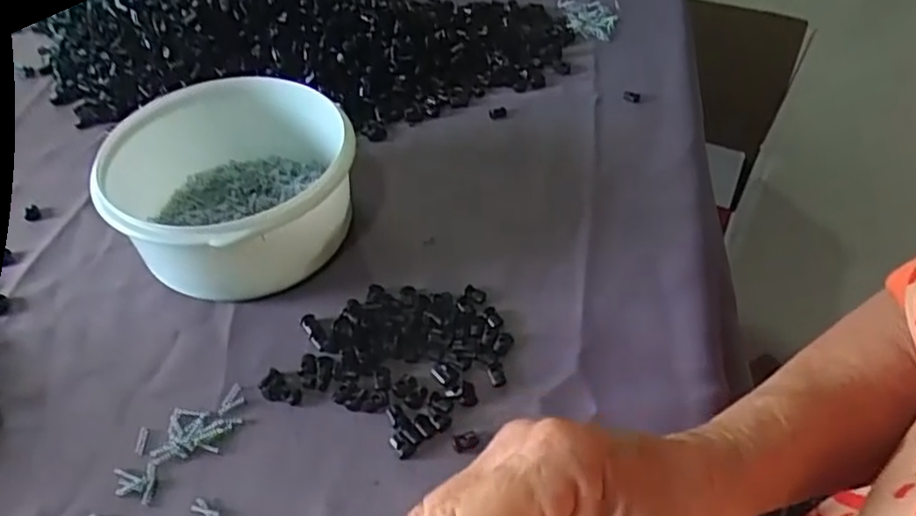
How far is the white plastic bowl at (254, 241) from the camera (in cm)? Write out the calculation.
Edges: (90, 188), (351, 188)
Physical size ≈ 17.5 cm
Size in the image = 351 - 90 = 261 px
Focal length ≈ 700 px
Depth = focal length × physical size / size in the image = 700 × 17.5 / 261 = 46.9 cm
